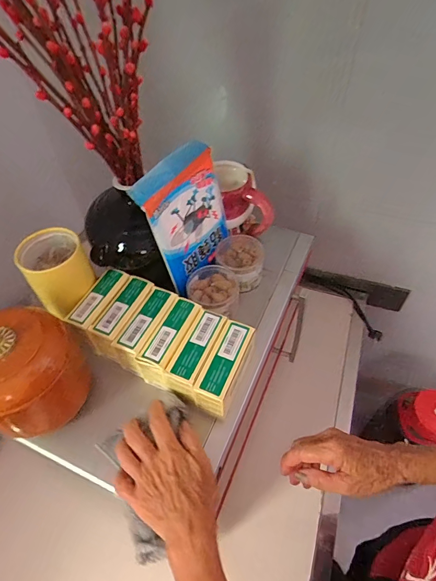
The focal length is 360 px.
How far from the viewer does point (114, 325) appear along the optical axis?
47.3 centimetres

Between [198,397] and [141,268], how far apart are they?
20.6 centimetres

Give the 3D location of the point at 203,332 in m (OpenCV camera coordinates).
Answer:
(-0.019, 0.054, 0.459)

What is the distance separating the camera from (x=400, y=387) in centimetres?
117.7

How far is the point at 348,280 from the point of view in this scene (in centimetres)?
93.6

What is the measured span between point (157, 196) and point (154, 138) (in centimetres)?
62.9

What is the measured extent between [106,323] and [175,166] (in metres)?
0.222

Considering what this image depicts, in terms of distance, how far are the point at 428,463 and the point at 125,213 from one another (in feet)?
1.531

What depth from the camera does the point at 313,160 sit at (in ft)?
2.399

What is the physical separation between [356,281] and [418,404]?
38.5 cm

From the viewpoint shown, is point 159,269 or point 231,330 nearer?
point 231,330

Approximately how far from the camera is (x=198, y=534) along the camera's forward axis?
1.094ft

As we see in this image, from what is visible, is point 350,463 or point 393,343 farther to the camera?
point 393,343

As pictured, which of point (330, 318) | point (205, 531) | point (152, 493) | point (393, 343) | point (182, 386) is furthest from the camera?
point (393, 343)

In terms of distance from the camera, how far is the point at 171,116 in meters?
0.891

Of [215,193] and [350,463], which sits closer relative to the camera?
[350,463]

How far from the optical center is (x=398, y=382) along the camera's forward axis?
116.4 cm

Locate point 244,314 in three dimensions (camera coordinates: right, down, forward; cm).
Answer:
(4.4, 4.0, 60.1)

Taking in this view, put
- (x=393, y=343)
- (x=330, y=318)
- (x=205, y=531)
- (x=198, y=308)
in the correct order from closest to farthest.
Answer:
1. (x=205, y=531)
2. (x=198, y=308)
3. (x=330, y=318)
4. (x=393, y=343)

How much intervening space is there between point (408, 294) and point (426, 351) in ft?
0.765

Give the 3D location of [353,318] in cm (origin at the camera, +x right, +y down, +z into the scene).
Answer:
(35.1, 7.4, 93.5)

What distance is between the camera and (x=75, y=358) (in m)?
0.432

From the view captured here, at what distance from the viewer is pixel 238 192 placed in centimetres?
58.1
